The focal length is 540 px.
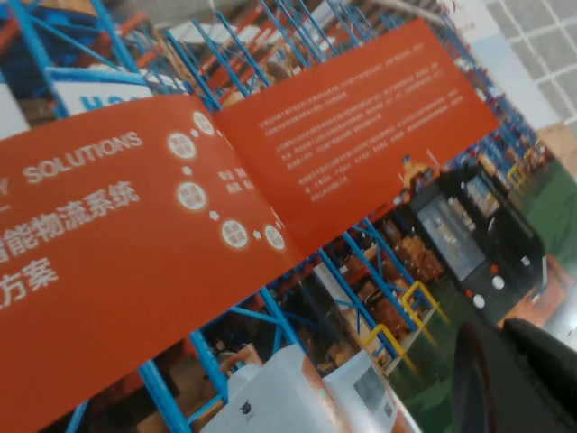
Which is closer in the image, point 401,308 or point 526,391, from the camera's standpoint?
point 526,391

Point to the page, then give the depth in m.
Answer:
(433,180), 0.343 m

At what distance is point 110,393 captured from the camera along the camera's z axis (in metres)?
0.198

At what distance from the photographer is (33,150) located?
0.705 feet

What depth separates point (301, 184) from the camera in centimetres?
30.4

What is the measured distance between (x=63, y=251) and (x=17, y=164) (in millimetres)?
39

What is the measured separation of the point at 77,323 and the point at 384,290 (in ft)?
0.541

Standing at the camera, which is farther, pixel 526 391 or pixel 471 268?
pixel 471 268

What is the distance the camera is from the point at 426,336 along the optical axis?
299 mm

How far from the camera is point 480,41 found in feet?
1.358

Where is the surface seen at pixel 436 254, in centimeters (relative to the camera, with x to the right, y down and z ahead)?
(9.0, 1.9, 32.3)

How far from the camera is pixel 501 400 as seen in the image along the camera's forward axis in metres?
0.079

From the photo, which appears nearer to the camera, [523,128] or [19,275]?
[19,275]

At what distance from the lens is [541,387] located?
0.083 meters

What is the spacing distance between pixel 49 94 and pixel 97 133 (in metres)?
0.026

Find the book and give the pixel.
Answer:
(271,226)

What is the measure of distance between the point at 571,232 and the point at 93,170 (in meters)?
0.315

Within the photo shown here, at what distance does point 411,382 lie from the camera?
28.6 cm

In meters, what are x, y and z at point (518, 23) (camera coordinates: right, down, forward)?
(0.187, -0.160, 0.439)
